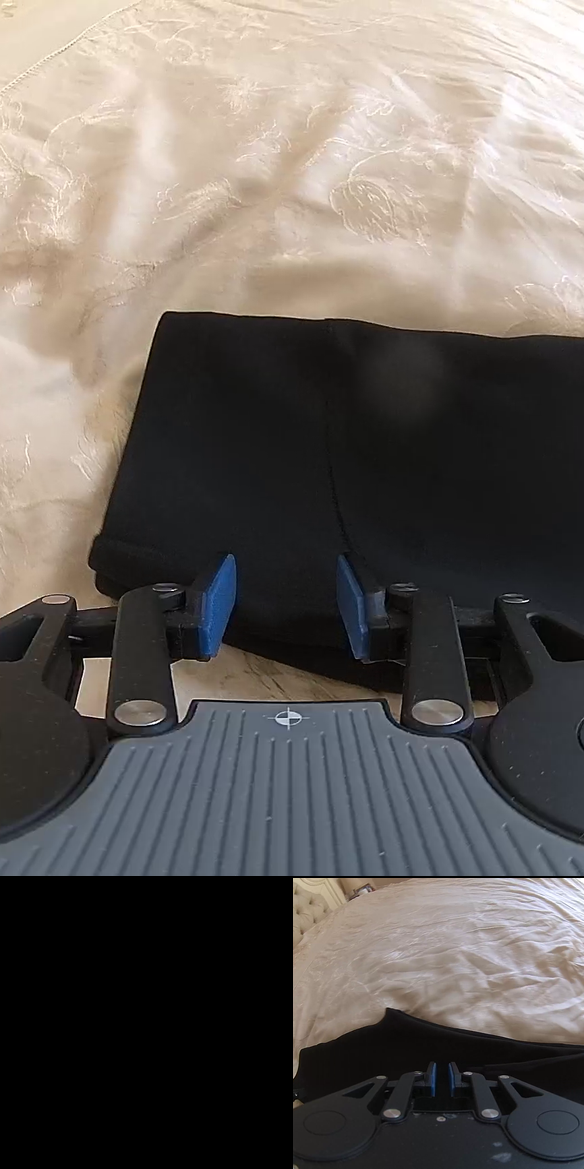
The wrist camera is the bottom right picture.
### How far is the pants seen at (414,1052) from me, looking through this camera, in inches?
9.5 inches.

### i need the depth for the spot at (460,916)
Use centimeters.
42.0 centimeters.

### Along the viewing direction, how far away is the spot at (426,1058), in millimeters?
234 millimeters.

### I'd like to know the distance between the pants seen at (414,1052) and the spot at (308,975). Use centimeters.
59.6 centimeters.

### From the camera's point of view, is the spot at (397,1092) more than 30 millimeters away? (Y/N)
Y.

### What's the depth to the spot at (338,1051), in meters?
0.284 meters.

